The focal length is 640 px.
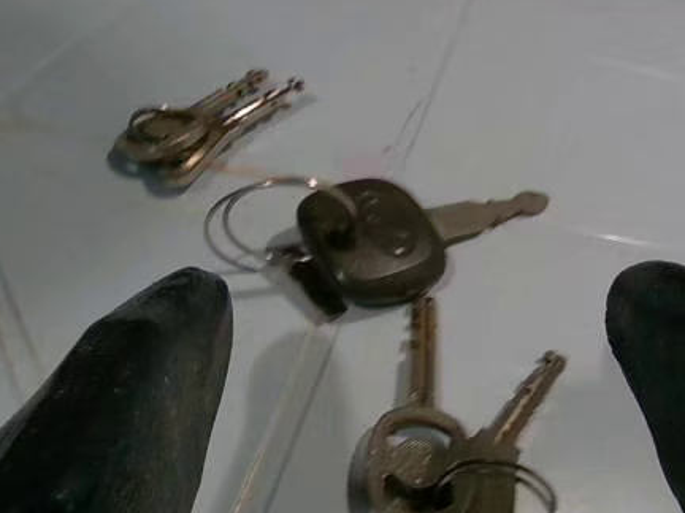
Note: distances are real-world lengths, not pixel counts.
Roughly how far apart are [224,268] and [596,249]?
0.321ft

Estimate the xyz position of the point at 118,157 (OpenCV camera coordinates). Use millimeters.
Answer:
(-56, -25, 164)

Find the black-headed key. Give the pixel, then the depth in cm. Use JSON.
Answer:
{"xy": [367, 239], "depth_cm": 14.7}

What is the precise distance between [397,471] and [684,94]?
20.2cm

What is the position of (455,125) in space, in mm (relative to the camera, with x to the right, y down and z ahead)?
(35, -41, 198)

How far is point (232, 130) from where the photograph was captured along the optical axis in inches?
6.83

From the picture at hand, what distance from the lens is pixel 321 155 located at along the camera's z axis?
6.96 inches

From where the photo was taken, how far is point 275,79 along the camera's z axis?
0.198 meters

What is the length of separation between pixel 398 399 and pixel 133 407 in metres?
0.071

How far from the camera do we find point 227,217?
15.6 cm

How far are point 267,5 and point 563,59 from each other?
0.374ft

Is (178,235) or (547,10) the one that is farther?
(547,10)

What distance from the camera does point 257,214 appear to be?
158mm

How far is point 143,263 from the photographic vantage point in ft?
0.470

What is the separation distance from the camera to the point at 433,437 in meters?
0.123

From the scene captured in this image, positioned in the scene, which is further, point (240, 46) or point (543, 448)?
point (240, 46)

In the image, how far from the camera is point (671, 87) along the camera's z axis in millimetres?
241

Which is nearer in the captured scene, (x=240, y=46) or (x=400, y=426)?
(x=400, y=426)
